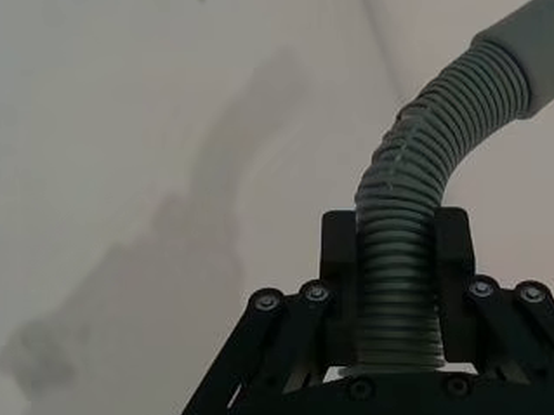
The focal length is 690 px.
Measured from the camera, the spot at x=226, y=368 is 5.6 in away.
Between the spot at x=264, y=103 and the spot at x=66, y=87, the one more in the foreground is the spot at x=66, y=87.
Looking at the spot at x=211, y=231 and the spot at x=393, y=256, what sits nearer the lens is the spot at x=393, y=256.
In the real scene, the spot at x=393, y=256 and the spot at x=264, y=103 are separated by 6.6 in, point to point.
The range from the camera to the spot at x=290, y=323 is 6.0 in.
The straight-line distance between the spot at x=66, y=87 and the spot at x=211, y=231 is 3.0 in.
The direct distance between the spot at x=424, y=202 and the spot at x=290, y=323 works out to 1.8 in.
